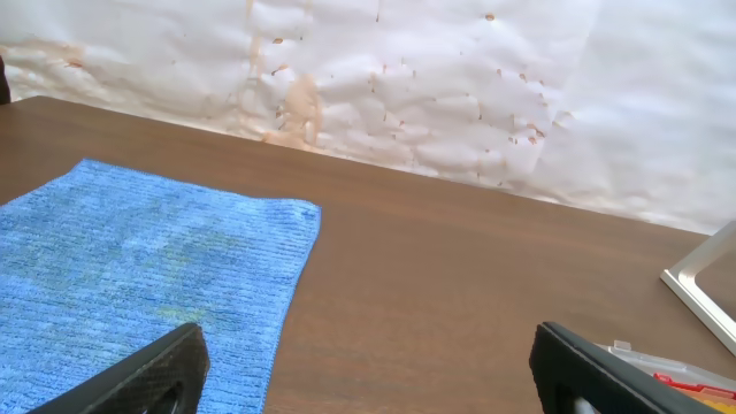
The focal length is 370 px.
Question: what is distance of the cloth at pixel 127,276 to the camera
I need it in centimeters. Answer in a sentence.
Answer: From the viewpoint of this photo, the cloth at pixel 127,276 is 31.9 centimeters away.

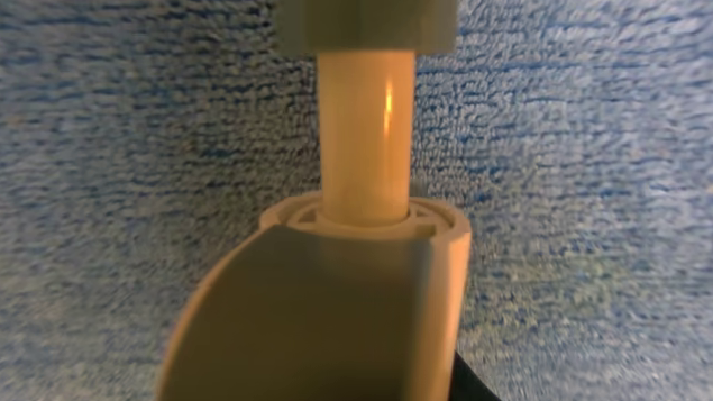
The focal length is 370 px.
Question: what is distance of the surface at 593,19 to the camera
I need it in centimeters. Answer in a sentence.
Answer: From the viewpoint of this photo, the surface at 593,19 is 7.7 centimeters away.

